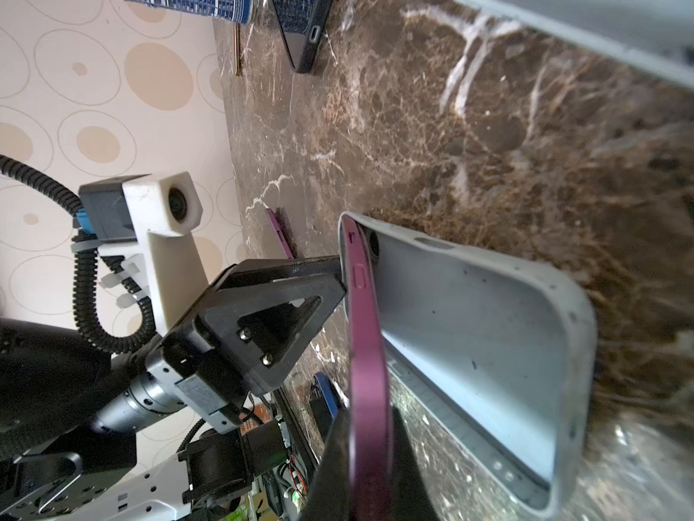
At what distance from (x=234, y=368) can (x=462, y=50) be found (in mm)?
190

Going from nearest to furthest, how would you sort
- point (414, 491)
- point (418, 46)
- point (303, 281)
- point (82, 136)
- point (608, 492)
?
point (414, 491), point (608, 492), point (418, 46), point (303, 281), point (82, 136)

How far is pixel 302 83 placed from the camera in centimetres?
23.2

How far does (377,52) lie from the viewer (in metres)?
0.145

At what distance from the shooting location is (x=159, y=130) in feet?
1.945

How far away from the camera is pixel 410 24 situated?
122mm

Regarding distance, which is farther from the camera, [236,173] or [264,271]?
[236,173]

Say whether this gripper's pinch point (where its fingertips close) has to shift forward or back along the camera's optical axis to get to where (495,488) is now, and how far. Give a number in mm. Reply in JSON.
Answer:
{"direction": "forward", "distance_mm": 26}

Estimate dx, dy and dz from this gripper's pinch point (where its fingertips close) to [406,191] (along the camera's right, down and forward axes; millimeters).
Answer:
(23, -82, 47)

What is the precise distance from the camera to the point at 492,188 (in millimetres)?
100

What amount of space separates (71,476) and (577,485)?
0.289 m

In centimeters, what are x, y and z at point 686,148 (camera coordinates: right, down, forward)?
(7.4, -2.3, 5.7)

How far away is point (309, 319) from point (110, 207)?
0.392 feet

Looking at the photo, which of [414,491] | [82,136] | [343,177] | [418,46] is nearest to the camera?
[414,491]

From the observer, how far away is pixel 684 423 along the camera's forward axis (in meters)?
0.064

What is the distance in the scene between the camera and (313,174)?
0.794 feet

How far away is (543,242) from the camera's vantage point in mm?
87

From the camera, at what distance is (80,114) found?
21.27 inches

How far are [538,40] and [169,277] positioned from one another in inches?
7.96

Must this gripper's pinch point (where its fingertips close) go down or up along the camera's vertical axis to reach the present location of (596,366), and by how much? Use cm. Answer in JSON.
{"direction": "up", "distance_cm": 2.1}

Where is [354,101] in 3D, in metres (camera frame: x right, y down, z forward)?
(0.005, -0.087, 0.171)

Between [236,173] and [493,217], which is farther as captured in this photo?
[236,173]

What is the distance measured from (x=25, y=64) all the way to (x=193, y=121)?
0.228 m

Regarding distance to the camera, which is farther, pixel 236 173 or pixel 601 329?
pixel 236 173

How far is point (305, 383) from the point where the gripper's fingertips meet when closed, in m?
0.306

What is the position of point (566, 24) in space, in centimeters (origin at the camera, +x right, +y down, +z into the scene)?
(5.4, -5.5, 6.7)

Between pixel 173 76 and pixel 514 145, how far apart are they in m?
0.691
